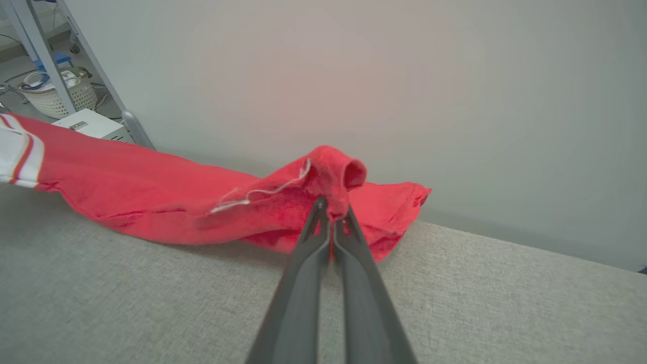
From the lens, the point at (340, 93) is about 0.368 meters away.
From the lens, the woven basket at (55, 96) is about 0.928 meters away.
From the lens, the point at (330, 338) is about 0.145 meters away.
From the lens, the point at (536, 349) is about 0.138 meters away.
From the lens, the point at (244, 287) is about 0.163 meters away.
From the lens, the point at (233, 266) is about 0.175 meters away.
